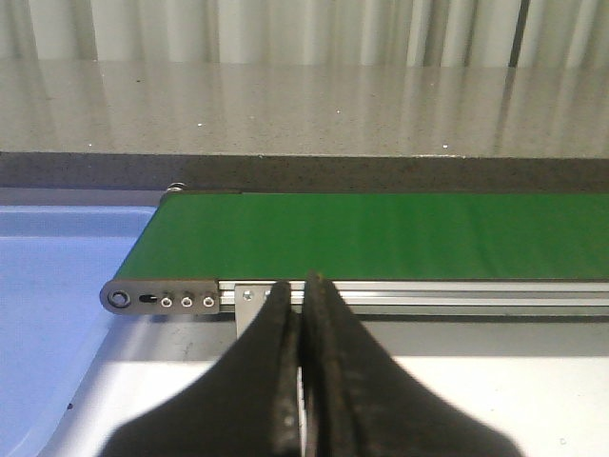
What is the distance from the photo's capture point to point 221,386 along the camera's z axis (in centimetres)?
7.1

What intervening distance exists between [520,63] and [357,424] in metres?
1.22

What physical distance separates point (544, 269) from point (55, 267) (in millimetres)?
440

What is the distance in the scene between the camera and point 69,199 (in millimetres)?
524

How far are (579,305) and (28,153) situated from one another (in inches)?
20.88

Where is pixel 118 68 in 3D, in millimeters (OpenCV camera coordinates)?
(-400, -298, 1006)

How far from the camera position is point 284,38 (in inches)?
44.04

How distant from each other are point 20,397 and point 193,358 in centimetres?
11.5

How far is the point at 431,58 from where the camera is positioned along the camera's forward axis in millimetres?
1128

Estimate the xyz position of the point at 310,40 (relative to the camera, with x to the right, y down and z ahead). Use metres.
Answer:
(0.012, -0.383, 1.076)

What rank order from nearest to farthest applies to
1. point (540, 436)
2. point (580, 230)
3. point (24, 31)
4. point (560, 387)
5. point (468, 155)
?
point (540, 436)
point (560, 387)
point (580, 230)
point (468, 155)
point (24, 31)

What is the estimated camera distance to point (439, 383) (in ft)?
1.11

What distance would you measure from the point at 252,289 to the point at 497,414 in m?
0.18

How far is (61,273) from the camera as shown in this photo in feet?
1.50

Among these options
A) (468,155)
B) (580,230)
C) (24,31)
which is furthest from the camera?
(24,31)

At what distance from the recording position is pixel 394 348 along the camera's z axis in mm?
367

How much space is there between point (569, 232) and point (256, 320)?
14.82 inches

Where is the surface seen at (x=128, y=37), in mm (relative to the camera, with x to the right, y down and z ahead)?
(-404, -388, 1076)

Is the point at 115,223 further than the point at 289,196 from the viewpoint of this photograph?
Yes

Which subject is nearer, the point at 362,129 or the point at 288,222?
the point at 288,222

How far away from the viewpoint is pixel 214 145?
20.66 inches

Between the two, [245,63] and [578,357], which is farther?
[245,63]

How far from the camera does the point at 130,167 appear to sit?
0.50 m
